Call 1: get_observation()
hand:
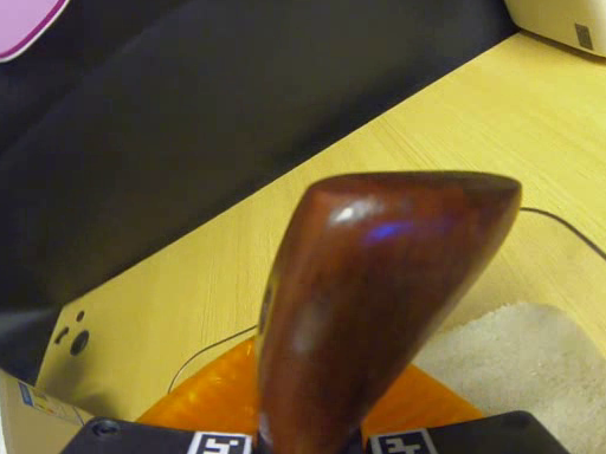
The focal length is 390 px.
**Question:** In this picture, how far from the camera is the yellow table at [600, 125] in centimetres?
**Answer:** about 24.6 centimeters

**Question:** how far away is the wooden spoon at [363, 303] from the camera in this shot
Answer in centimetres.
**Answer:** about 5.8 centimeters

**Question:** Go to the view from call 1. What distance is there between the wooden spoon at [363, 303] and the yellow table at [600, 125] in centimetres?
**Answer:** about 33.0 centimeters

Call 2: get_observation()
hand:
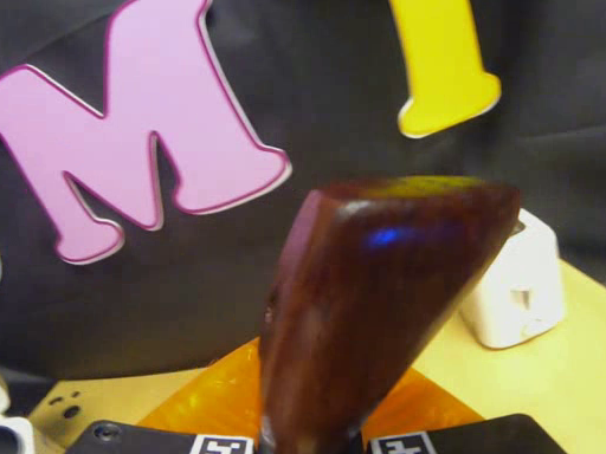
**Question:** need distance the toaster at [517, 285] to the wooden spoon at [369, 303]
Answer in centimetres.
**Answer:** about 41.0 centimeters

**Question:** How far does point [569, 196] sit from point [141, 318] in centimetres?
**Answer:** about 73.3 centimeters

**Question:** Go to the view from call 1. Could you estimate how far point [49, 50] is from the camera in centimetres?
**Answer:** about 26.2 centimeters

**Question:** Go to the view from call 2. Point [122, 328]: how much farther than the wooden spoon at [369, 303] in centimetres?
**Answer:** about 50.8 centimeters

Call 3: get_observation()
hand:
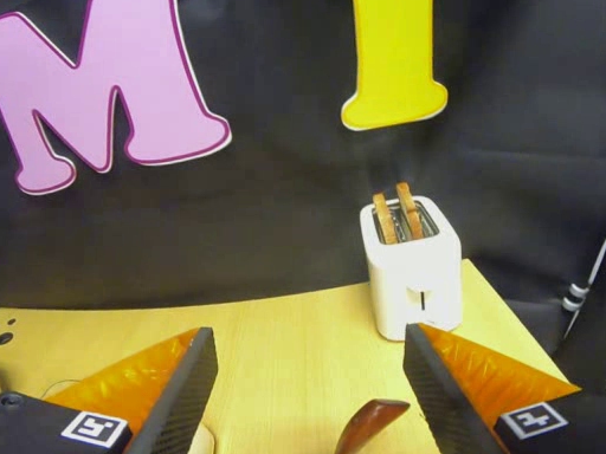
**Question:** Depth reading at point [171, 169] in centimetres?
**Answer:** about 51.1 centimeters

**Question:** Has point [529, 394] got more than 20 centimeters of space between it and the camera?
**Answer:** nope

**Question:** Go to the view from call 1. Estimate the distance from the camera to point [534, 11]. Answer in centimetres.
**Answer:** about 32.0 centimeters

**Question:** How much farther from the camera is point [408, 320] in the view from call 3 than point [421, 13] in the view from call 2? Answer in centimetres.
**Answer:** 12.0 centimeters

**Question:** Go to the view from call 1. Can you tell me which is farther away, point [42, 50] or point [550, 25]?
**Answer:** point [550, 25]

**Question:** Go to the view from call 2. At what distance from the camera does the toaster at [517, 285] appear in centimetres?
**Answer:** about 38.8 centimeters

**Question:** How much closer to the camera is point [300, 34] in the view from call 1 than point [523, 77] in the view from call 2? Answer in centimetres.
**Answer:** 10.2 centimeters

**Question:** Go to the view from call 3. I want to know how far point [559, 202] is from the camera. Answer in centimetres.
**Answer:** about 55.0 centimeters

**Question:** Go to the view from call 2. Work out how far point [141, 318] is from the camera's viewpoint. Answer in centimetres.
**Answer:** about 56.1 centimeters

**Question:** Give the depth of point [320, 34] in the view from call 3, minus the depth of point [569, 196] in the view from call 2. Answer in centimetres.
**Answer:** -9.7 centimeters

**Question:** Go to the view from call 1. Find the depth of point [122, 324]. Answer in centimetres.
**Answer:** about 46.0 centimeters

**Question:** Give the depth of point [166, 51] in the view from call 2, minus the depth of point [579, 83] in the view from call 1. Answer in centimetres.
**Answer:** 7.8 centimeters

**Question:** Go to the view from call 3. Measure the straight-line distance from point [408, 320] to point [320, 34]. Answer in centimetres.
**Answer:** about 45.1 centimeters

